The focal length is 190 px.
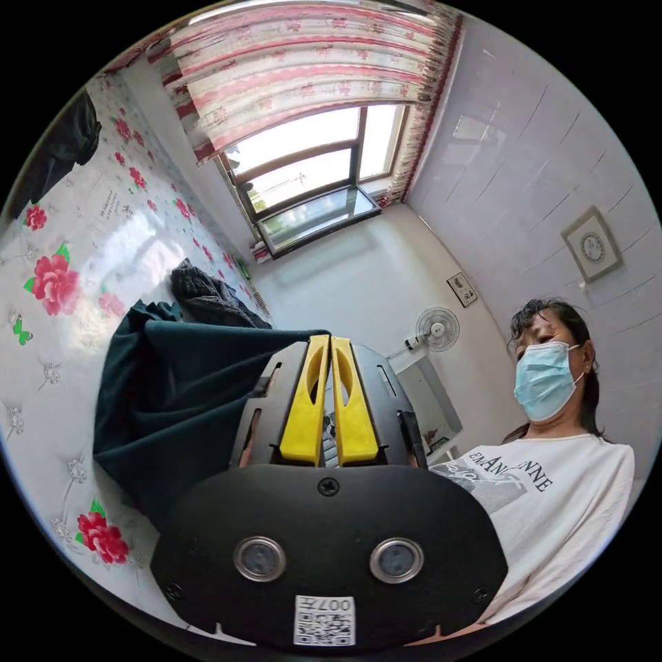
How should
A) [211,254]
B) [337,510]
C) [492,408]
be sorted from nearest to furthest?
[337,510]
[211,254]
[492,408]

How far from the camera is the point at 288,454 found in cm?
6.0

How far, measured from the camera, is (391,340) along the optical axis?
2.447 metres

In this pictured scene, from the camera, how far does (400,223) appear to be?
108.28 inches

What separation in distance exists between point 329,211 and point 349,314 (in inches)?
63.36

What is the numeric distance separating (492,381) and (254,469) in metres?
3.372

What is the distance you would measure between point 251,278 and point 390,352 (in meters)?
2.183

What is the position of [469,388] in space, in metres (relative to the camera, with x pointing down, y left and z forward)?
(0.741, -1.960, 2.317)

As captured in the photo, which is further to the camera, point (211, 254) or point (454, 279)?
point (454, 279)

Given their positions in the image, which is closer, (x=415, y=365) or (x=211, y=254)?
(x=211, y=254)

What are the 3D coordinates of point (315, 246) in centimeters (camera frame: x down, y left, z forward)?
(-132.9, 26.2, 267.8)

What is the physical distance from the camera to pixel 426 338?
7.888 ft

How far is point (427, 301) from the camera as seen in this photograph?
2.527 m

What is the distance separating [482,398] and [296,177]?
405.3 centimetres

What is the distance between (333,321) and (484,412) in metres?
2.639

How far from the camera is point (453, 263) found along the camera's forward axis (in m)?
2.626

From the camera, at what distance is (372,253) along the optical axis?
2653 mm

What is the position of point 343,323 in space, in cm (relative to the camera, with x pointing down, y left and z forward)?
(-16.8, -12.6, 247.6)

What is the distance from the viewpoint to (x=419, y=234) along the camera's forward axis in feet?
8.900

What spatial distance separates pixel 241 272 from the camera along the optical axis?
226.6cm

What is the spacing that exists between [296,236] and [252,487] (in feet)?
9.755

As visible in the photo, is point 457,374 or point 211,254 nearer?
point 211,254

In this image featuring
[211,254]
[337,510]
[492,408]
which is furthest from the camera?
[492,408]
